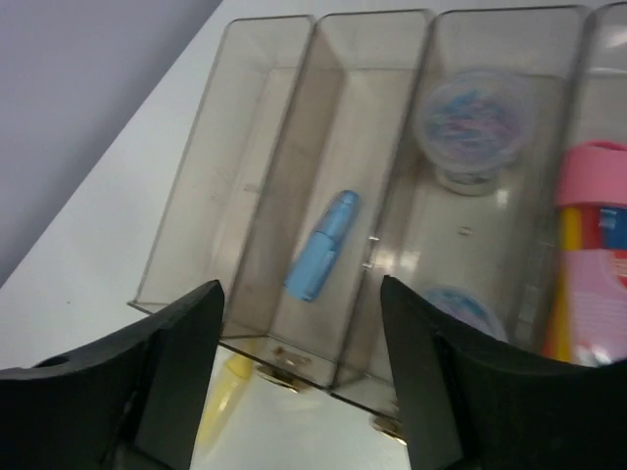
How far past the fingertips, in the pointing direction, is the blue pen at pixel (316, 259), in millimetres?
79 mm ahead.
